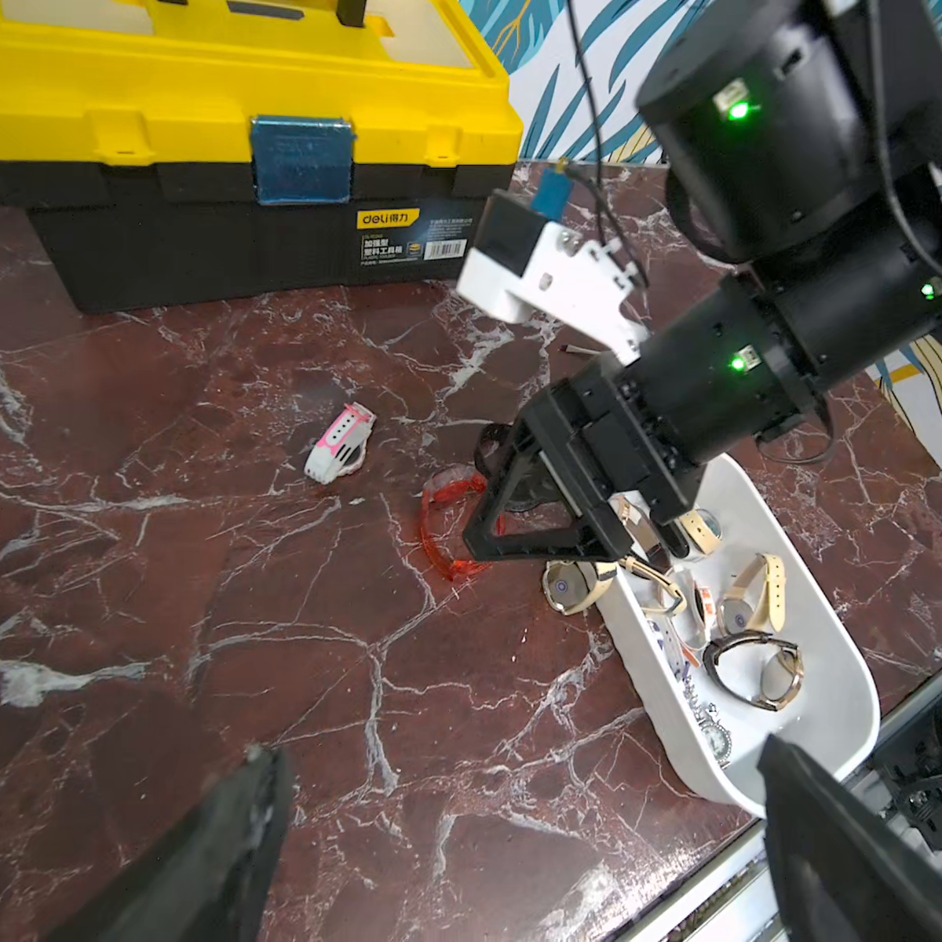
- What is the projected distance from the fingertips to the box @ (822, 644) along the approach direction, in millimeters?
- 250 millimeters
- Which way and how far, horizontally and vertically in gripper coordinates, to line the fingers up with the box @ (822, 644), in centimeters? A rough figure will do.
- right: 24 centimeters and down: 22 centimeters
